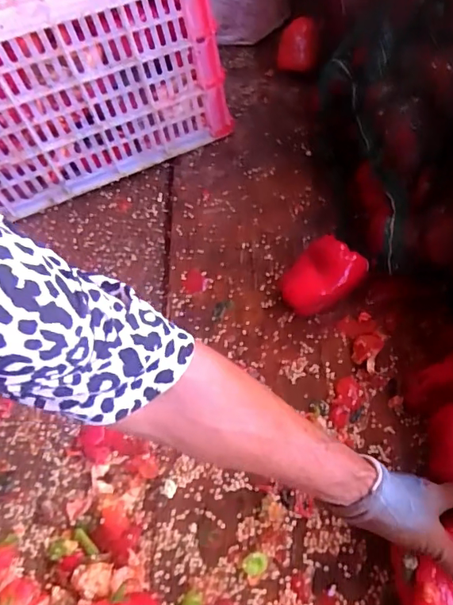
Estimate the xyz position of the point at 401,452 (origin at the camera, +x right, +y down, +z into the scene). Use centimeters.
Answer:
(20.8, 17.1, 54.2)

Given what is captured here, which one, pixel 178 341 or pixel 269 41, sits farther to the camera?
pixel 269 41

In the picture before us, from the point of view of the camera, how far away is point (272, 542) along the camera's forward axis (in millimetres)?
519

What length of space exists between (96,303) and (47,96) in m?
0.477

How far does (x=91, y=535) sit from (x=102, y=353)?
13.52 inches

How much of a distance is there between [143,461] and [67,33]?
506mm

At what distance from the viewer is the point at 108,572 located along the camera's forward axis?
0.527 metres

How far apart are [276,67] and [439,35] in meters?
0.321

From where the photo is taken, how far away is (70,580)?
532 mm

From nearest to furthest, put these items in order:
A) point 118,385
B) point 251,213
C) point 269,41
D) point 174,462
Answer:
1. point 118,385
2. point 174,462
3. point 251,213
4. point 269,41

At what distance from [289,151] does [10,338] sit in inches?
26.61

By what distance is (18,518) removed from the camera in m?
0.586

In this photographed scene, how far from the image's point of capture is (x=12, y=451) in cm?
62.3

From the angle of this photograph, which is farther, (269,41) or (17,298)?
(269,41)

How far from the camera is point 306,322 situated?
2.097 ft

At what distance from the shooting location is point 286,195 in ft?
2.480

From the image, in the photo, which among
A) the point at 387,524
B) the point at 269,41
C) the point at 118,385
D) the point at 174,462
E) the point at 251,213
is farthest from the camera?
the point at 269,41

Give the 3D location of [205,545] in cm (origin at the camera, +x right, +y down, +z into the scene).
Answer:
(-1.2, 24.6, 52.8)

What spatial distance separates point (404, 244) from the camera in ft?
1.981

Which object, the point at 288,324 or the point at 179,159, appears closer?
the point at 288,324

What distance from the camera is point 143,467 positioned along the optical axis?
1.923ft

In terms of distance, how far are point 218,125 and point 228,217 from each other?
0.591 ft

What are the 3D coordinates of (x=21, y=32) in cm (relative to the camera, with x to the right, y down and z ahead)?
(-21.8, -30.5, 58.2)
